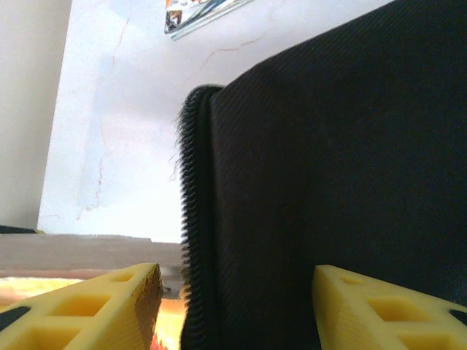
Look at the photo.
1. Starting from the centre of the picture, which direction leads away from the bag at (325, 158), right or left?
Left.
2. For someone standing behind the camera and looking the same way, is the bag at (325, 158) to their left or right?
Right.
